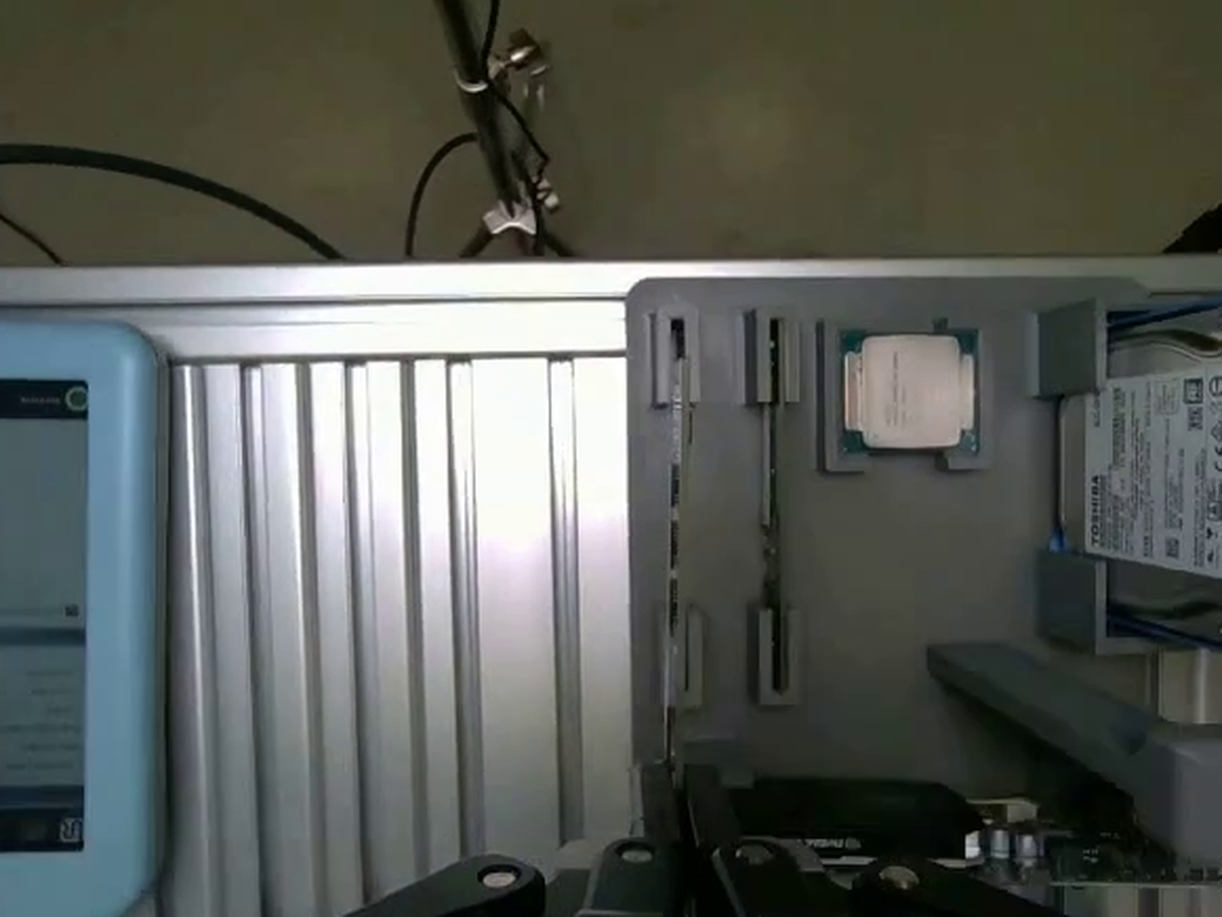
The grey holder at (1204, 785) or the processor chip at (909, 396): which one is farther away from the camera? the processor chip
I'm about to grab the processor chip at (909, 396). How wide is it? 5.0 centimeters
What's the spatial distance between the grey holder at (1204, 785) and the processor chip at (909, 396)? 15.9 centimeters
